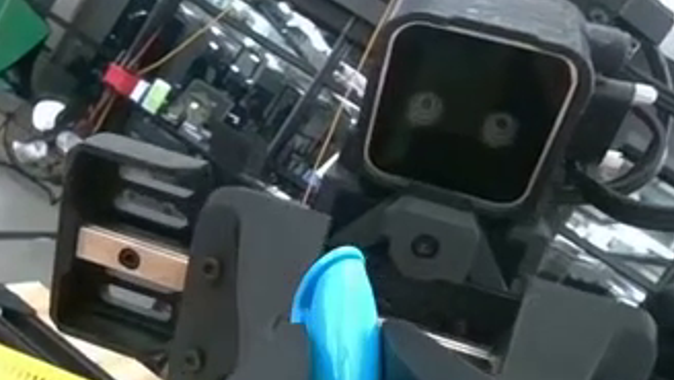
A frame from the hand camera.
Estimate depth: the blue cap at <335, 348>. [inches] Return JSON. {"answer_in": 3.8}
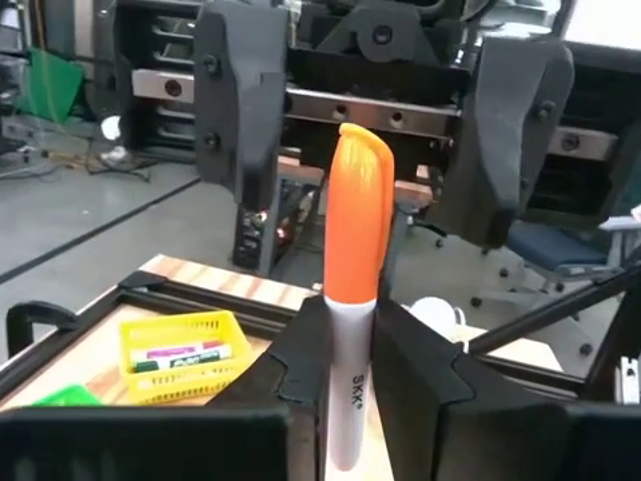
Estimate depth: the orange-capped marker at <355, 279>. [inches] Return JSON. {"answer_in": 3.7}
